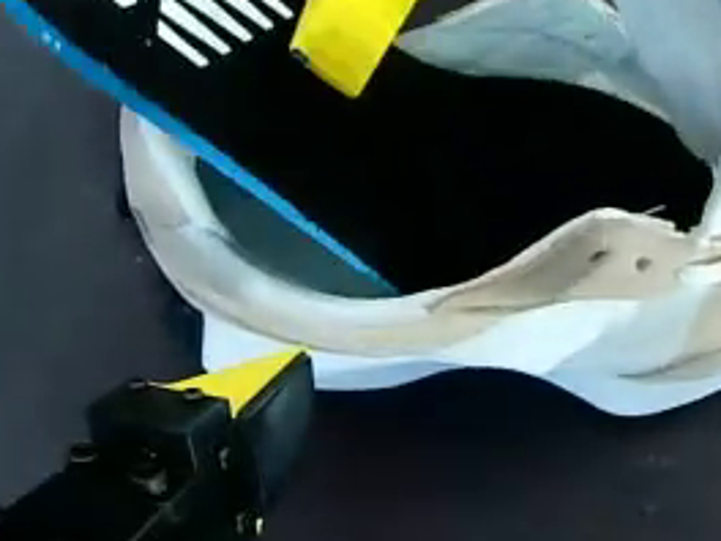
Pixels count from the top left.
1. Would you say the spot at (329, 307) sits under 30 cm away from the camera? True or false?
true
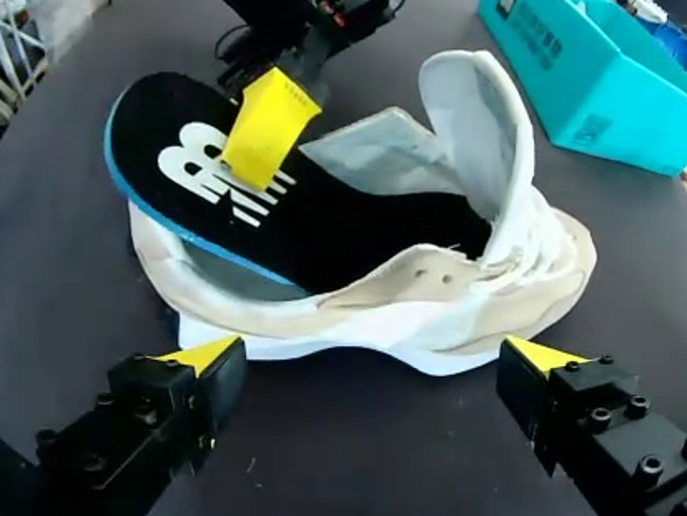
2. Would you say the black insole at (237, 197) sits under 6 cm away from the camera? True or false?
false
